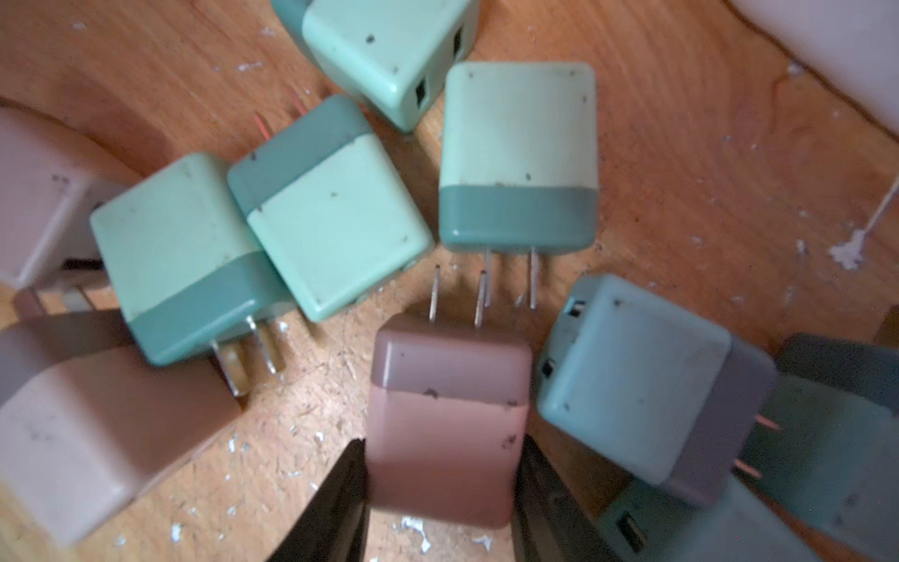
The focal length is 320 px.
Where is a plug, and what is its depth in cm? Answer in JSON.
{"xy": [653, 387], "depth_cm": 7.8}
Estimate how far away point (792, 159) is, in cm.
10.3
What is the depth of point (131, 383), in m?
0.081
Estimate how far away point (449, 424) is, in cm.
7.7
